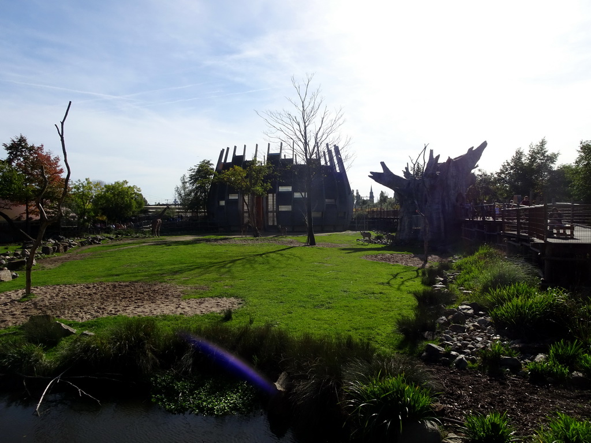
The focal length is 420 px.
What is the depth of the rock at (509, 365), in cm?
620.3
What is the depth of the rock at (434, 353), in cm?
671.1
